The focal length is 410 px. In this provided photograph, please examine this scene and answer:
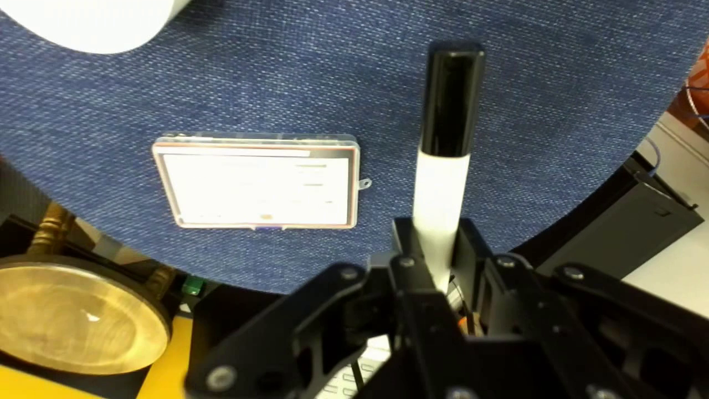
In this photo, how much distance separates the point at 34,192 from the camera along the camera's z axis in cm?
121.4

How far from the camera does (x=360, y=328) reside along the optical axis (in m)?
0.120

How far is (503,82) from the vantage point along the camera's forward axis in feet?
1.094

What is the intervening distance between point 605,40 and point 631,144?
0.114 m

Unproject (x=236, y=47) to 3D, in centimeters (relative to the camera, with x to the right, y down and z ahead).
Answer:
(-9.0, -11.4, 30.3)

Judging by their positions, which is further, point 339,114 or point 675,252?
point 675,252

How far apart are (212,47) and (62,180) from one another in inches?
8.04

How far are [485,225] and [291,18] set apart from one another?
0.927ft

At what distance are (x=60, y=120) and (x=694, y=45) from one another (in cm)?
51.6

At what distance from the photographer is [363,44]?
30.7 centimetres

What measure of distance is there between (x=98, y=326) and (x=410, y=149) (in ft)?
2.406

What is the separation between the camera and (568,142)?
0.375m

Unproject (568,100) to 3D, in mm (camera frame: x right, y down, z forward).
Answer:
(180, -85, 347)

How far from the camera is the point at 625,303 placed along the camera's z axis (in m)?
0.106

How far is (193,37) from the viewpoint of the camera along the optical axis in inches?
11.75

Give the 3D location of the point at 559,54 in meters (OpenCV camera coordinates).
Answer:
(0.160, -0.115, 0.321)

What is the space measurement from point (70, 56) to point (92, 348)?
73.1 cm

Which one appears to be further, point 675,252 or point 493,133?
point 675,252

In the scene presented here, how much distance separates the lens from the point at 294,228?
15.66 inches

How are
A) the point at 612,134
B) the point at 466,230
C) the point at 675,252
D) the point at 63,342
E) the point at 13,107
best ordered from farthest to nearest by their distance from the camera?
the point at 675,252 > the point at 63,342 > the point at 612,134 > the point at 13,107 > the point at 466,230

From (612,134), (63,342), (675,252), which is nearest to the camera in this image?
(612,134)

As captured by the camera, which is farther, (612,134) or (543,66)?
(612,134)

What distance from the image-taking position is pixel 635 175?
81.2 centimetres
